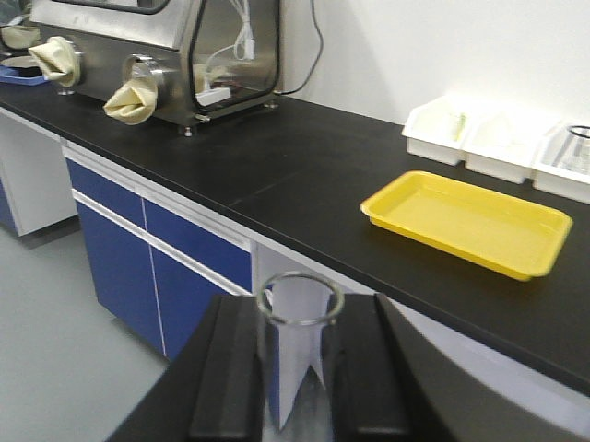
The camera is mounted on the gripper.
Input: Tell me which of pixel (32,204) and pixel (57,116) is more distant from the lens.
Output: pixel (32,204)
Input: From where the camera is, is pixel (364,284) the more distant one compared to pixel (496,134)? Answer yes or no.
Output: no
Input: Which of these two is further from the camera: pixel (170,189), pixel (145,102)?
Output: pixel (145,102)
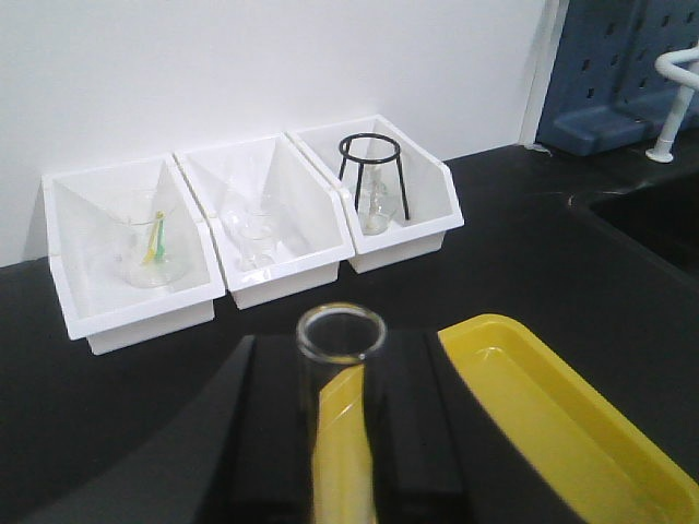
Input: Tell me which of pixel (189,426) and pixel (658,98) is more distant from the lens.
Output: pixel (658,98)
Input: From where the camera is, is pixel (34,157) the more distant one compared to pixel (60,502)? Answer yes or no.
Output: yes
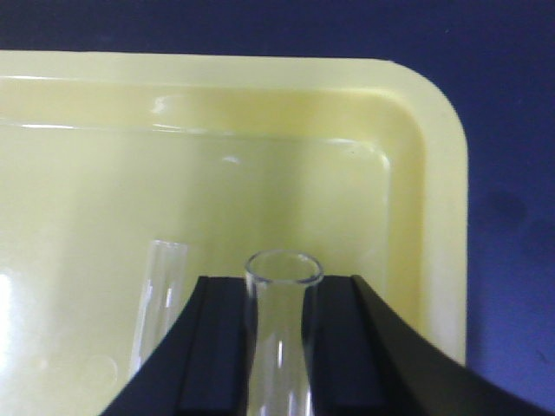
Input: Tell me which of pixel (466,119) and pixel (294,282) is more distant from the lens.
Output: pixel (466,119)
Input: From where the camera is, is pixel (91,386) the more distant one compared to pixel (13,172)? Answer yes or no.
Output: no
